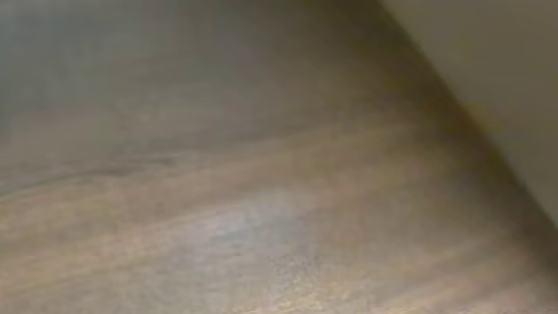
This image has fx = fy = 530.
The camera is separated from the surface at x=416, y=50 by 29.4 inches.
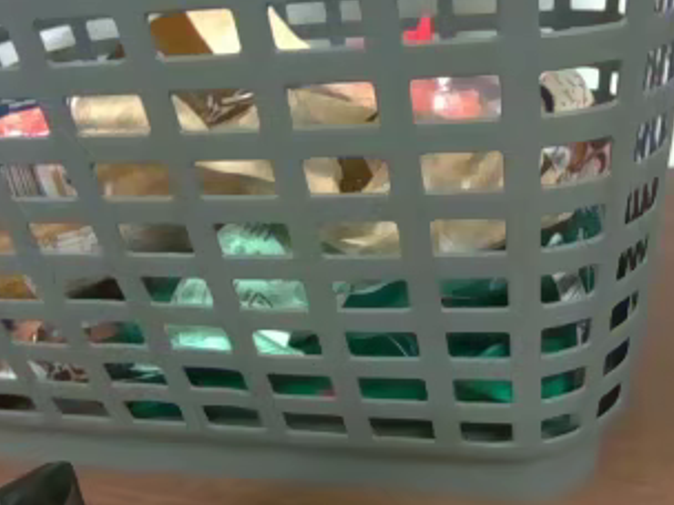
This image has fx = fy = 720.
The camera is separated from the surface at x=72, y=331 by 11.9 inches.
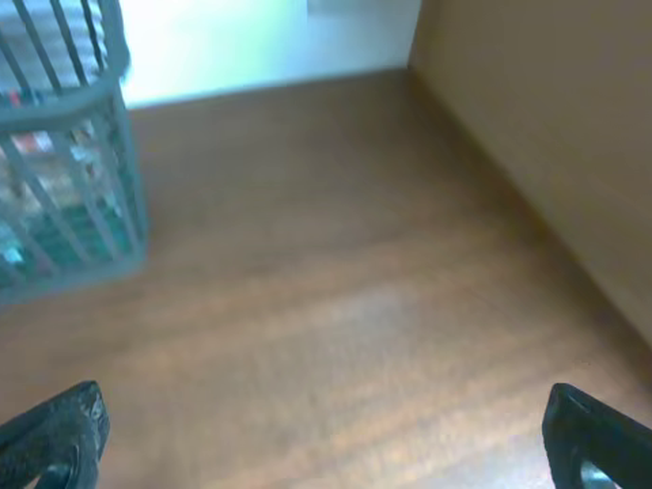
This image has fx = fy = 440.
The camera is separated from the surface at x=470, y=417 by 19.1 inches.
